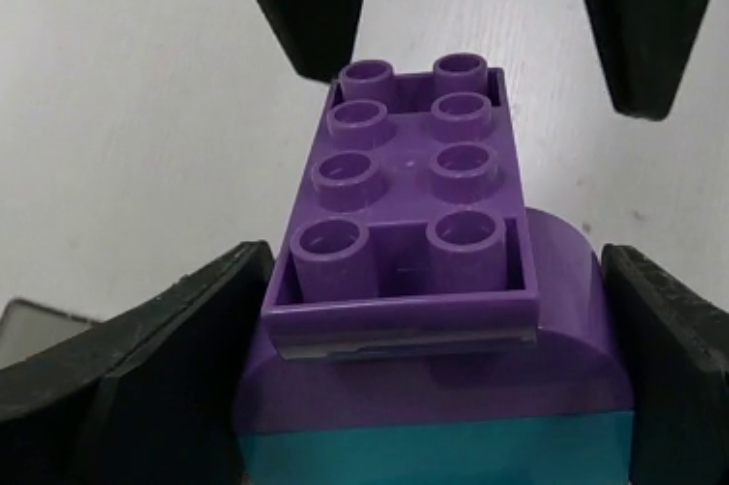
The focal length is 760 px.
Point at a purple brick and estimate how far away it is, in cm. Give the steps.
Pixel: (405, 259)
Endpoints: (292, 215), (522, 199)
Apparent span = sqrt((522 - 292)^2 + (215 - 199)^2) = 231 px
Real span ≈ 3.0 cm
Depth = focal length * real span / apparent span = 760 * 3.0 / 231 = 9.9 cm
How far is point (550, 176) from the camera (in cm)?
41.0
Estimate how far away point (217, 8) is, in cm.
46.7
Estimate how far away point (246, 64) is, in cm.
45.4
